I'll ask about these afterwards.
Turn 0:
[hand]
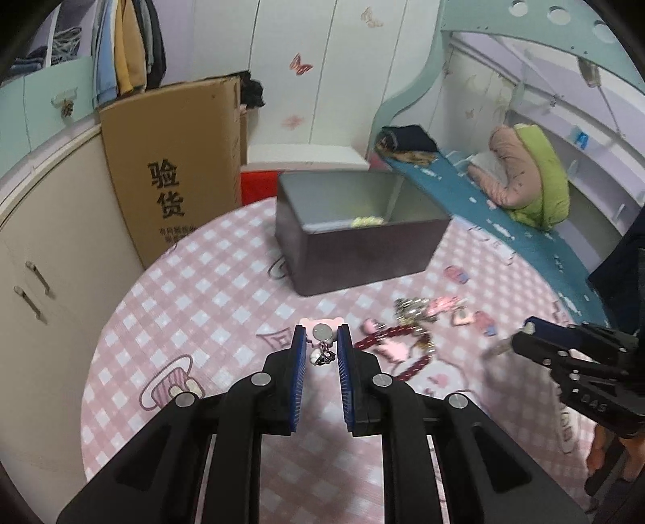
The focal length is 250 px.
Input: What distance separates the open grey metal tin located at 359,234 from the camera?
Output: 175 mm
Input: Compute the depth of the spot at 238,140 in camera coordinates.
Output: 821 mm
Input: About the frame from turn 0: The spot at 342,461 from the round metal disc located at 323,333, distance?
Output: 87 mm
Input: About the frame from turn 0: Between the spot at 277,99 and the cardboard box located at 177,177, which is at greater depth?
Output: the spot at 277,99
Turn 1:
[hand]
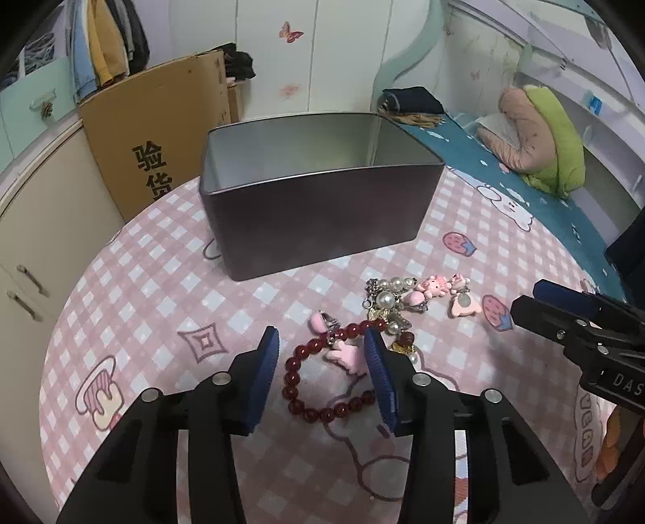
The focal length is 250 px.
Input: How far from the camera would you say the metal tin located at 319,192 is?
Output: 121 mm
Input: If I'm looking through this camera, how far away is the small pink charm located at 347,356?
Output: 123 mm
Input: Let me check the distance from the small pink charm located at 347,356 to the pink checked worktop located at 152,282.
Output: 142 mm
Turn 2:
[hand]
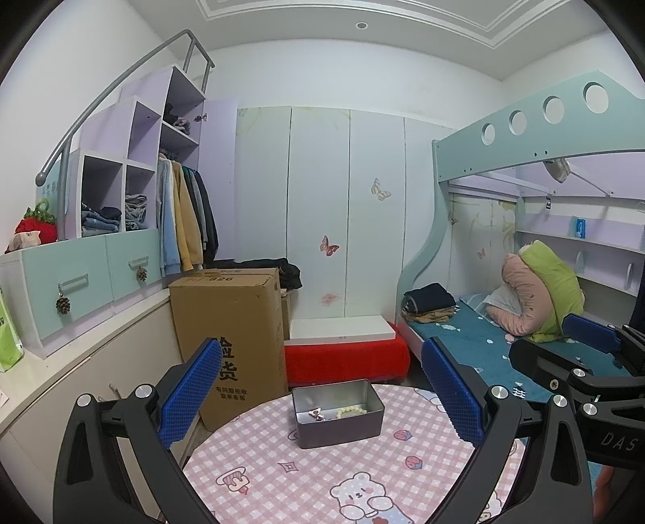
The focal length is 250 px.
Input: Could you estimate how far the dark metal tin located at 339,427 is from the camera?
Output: 337 mm
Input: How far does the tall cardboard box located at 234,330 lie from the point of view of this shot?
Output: 944 mm
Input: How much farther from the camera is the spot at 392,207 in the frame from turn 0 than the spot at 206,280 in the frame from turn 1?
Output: 137 mm
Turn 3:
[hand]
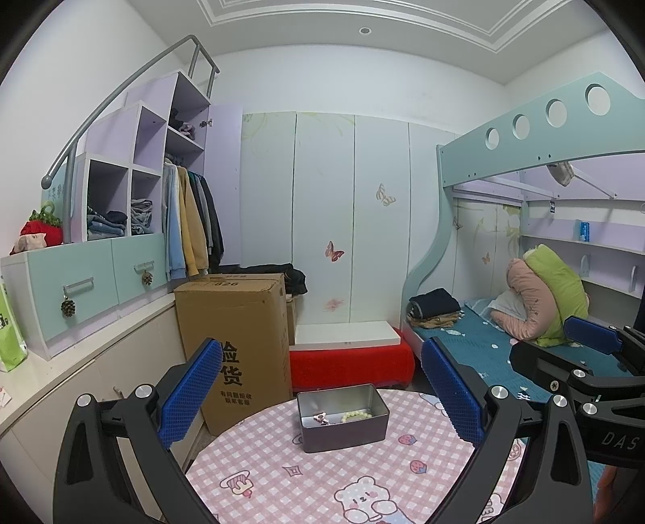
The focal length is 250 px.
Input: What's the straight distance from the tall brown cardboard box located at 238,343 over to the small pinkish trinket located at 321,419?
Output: 647 mm
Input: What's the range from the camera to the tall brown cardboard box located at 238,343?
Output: 956 mm
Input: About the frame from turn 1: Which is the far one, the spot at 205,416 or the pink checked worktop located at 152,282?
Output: the pink checked worktop located at 152,282
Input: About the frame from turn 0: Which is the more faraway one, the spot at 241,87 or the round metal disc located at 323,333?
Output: the spot at 241,87
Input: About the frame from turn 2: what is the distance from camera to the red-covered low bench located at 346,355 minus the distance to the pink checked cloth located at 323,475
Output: 1125 mm
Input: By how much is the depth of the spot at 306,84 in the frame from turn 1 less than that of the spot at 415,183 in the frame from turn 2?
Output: 502 mm
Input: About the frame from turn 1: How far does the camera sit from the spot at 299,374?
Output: 122 mm
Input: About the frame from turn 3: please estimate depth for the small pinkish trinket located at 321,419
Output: 410 mm
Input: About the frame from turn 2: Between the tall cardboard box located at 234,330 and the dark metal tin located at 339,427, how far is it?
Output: 720 mm
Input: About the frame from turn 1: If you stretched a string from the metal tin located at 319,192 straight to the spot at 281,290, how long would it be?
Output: 65 mm
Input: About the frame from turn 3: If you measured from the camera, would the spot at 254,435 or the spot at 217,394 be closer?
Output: the spot at 254,435
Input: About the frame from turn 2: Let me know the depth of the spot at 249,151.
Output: 1492 mm
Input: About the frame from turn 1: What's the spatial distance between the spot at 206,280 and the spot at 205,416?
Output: 112 mm
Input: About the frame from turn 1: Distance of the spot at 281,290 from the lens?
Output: 153 mm
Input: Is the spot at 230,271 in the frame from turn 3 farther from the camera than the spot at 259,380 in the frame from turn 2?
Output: yes
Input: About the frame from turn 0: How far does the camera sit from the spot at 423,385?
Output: 164 mm
